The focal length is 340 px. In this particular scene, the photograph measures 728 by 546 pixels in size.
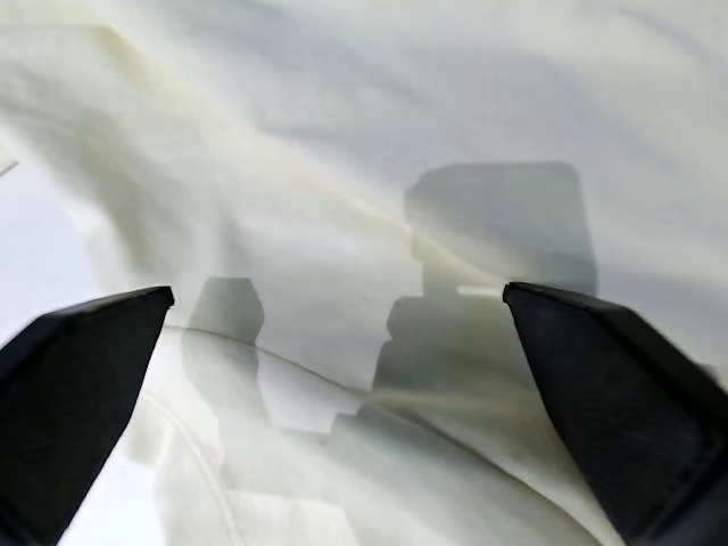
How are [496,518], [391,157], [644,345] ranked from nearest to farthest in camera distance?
[644,345] → [496,518] → [391,157]

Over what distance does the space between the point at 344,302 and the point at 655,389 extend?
0.261ft

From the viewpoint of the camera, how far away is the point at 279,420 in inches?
4.27

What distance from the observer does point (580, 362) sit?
0.223 feet

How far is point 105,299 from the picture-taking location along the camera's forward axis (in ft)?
0.264

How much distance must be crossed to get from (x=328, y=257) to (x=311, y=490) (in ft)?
0.232

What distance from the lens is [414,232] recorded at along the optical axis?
0.109 metres

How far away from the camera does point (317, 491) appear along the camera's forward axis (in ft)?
0.327

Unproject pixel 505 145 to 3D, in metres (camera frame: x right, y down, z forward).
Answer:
(0.043, -0.044, 0.105)

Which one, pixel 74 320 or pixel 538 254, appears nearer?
pixel 74 320

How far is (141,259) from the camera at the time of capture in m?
0.127

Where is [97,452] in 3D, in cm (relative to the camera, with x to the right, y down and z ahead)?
(-5.5, 3.4, 7.1)

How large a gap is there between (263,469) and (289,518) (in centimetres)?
1.6

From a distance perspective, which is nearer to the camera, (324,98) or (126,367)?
(126,367)

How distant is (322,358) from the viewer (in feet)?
0.365

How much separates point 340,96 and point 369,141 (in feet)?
0.071

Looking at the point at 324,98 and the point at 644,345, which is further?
the point at 324,98

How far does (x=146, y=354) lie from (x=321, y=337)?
49mm

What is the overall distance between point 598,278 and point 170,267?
0.452ft

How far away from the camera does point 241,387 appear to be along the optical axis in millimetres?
114

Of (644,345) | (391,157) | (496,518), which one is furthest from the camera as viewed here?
(391,157)

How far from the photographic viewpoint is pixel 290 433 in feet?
0.349

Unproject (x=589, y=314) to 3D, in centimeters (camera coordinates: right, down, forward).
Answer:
(4.3, 0.5, 6.5)
